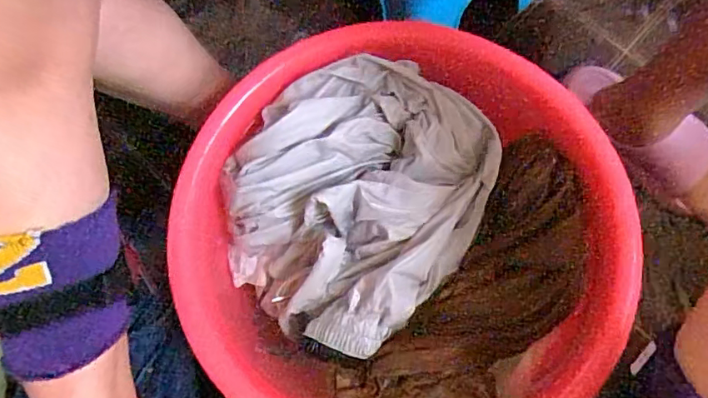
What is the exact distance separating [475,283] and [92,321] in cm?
27.6

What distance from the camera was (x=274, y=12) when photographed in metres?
0.62

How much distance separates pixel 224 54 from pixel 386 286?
34.4 cm

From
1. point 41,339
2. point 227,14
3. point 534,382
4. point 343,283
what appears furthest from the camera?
point 227,14

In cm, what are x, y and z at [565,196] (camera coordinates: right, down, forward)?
(17.1, -0.2, 43.1)

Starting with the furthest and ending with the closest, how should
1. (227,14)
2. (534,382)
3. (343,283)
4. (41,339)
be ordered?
(227,14)
(343,283)
(534,382)
(41,339)

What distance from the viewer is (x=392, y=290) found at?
1.338ft

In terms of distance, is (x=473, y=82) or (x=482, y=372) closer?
(x=482, y=372)

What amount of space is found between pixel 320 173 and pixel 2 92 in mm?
231

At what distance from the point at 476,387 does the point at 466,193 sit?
0.15m

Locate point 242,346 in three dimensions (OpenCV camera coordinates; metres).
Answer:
(-0.090, 0.119, 0.430)

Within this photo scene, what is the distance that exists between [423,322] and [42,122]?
0.968ft

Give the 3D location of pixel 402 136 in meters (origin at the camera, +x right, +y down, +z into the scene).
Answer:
(0.041, -0.053, 0.452)

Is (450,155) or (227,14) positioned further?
(227,14)

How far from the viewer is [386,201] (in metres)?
0.42

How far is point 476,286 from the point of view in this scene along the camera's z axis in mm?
428

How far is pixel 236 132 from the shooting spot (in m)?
0.47

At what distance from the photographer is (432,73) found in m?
0.47

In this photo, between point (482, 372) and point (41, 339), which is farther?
point (482, 372)

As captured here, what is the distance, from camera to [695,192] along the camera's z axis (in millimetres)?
696

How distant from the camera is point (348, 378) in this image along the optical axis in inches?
16.54

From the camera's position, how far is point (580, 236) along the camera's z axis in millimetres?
421

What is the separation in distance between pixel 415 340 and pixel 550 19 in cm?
61.7
